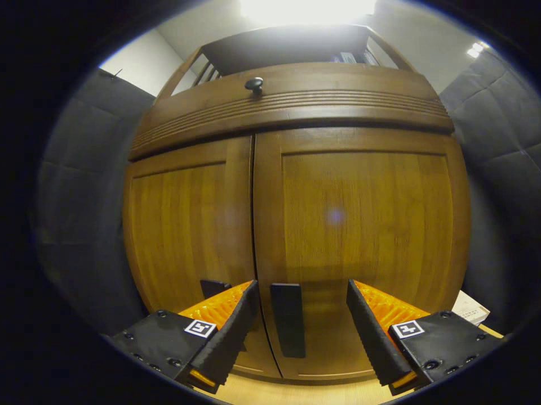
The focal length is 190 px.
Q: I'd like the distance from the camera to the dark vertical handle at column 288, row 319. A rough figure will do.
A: I'd say 0.16 meters.
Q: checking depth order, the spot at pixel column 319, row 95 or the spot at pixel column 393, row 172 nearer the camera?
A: The spot at pixel column 393, row 172.
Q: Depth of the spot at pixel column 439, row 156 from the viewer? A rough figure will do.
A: Roughly 0.14 meters from the viewpoint.
